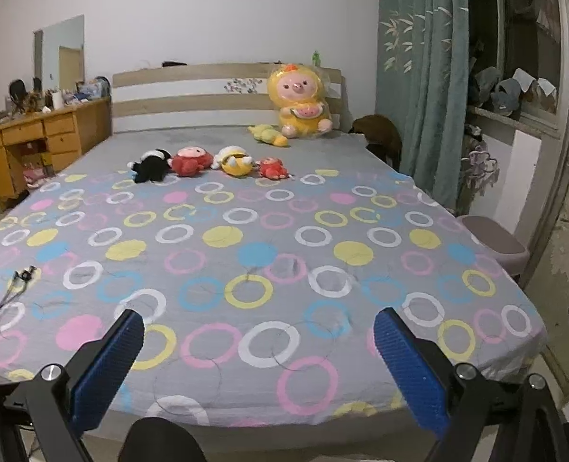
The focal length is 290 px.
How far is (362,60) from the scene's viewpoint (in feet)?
6.352

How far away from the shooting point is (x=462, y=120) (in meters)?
1.139

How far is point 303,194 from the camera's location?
1.067m

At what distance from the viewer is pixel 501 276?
0.665 metres

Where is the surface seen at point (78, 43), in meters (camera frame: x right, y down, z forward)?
(-1.652, -1.563, 1.560)

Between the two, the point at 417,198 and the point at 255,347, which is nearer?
the point at 255,347

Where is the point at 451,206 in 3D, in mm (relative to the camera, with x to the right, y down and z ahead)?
(874, -123, 1336)

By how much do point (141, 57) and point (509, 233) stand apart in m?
2.548

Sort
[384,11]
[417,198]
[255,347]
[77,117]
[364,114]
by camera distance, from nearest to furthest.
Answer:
[255,347]
[417,198]
[77,117]
[384,11]
[364,114]

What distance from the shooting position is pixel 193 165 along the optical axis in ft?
3.797

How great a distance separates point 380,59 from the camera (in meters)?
1.867

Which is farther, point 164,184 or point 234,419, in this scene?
point 164,184

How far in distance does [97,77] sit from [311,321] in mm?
2427

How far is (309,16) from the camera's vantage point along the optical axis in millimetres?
1758

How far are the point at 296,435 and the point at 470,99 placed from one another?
1614 mm

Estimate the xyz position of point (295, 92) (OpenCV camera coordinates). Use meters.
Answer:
(0.083, -0.901, 1.743)

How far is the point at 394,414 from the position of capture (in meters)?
0.406

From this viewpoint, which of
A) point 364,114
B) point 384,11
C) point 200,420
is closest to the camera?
point 200,420

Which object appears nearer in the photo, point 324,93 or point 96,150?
point 96,150

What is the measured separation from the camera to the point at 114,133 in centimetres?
192.9

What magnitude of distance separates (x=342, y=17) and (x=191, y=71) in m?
1.227

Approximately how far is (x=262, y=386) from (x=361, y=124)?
6.128ft

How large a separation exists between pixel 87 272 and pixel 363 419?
2.213 feet
